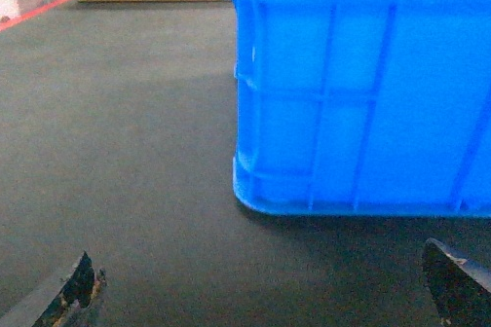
> what sideways move puts the gripper in line with the smaller blue ribbed crate? Roughly is fine.
Close to 7 centimetres right.
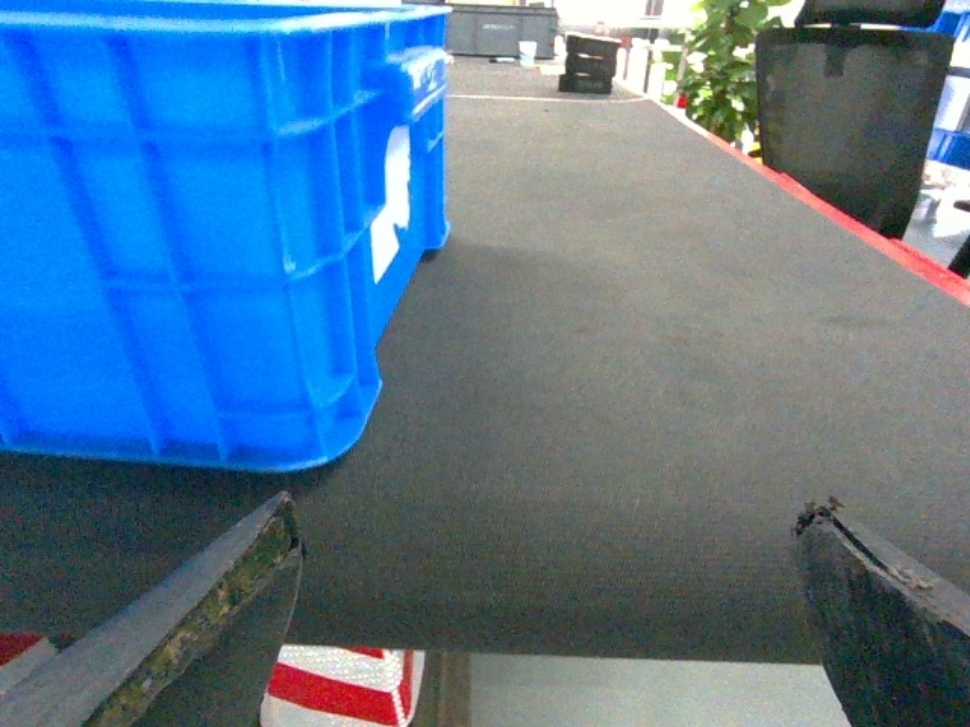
> what sideways move puts the gripper in line with the smaller blue ribbed crate at 223,167? Roughly is fine.
Close to 10 centimetres left.
